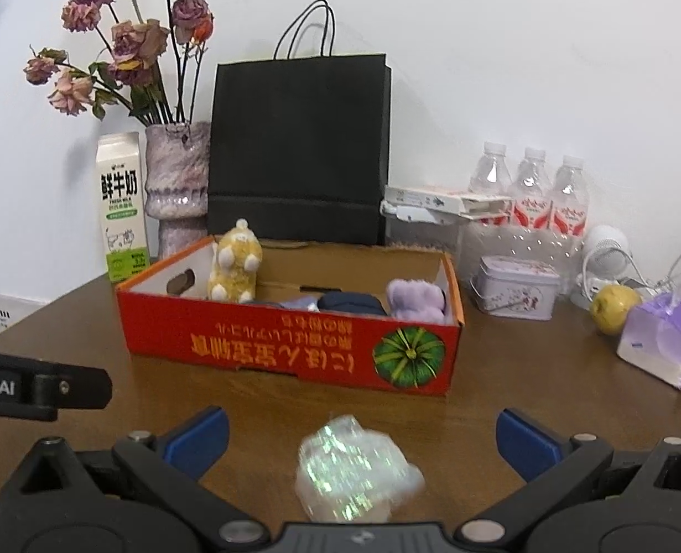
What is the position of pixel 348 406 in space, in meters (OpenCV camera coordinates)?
(0.006, 0.106, 0.324)

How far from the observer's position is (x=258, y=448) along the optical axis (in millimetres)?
272

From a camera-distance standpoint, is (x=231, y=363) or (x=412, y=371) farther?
(x=231, y=363)

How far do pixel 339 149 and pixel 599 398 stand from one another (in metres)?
0.422

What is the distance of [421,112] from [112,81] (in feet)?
1.648

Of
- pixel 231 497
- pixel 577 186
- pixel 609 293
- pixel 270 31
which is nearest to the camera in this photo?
pixel 231 497

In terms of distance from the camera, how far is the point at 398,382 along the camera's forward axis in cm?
33.9

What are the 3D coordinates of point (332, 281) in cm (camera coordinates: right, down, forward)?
(-1.1, 0.7, 56.4)

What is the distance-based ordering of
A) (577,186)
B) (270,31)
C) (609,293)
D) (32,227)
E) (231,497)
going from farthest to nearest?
(32,227) > (270,31) > (577,186) > (609,293) > (231,497)

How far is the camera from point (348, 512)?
179 mm

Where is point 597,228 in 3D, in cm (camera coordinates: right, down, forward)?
(39.0, -8.3, 53.8)

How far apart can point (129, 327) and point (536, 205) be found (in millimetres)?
545

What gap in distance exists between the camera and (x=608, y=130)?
1.713 feet

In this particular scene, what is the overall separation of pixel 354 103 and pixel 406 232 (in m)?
0.186

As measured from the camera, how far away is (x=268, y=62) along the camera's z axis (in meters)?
0.511

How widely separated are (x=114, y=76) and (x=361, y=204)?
397 mm

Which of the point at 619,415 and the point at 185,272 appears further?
the point at 185,272

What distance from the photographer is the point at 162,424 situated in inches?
11.28

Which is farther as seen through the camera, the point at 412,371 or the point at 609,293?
the point at 609,293

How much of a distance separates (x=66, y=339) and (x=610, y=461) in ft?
1.700

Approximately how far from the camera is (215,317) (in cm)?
35.0

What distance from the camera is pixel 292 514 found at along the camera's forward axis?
0.215 m

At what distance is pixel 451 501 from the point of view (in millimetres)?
225
